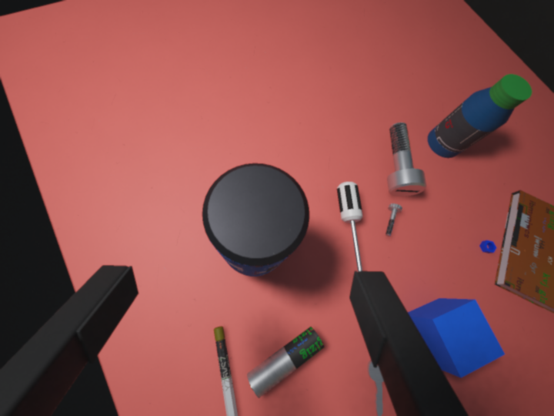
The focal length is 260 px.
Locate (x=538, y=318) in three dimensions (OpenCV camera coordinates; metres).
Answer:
(0.280, 0.118, 0.277)

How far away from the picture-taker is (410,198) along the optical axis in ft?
1.002

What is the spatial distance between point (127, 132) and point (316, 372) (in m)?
0.321

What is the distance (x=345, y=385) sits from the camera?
9.44 inches

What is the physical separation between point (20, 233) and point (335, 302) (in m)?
1.306

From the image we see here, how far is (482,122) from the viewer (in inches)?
10.42

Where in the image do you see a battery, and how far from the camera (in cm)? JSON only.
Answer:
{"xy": [284, 361], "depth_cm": 22.3}

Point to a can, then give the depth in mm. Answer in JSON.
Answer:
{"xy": [255, 217], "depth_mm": 154}

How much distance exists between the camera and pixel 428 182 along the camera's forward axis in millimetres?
314

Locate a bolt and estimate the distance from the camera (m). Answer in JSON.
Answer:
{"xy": [392, 217], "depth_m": 0.285}

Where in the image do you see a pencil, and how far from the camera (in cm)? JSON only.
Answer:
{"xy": [225, 371], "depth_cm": 22.7}

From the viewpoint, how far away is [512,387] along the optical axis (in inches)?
9.97

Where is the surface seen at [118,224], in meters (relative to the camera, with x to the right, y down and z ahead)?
(-0.162, 0.017, 0.264)

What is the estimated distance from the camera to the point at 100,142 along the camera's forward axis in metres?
0.289

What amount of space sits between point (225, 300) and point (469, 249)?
27.5cm

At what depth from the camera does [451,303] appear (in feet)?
0.798

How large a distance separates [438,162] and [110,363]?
41.1 cm

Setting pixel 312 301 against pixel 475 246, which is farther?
pixel 475 246

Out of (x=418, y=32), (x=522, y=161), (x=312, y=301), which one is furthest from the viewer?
(x=418, y=32)

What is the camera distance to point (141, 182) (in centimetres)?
28.0

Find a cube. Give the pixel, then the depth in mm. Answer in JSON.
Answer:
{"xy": [457, 334], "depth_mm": 218}

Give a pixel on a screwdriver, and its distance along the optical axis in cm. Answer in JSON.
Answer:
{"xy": [351, 212], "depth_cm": 26.9}

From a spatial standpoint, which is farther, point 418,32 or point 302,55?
point 418,32
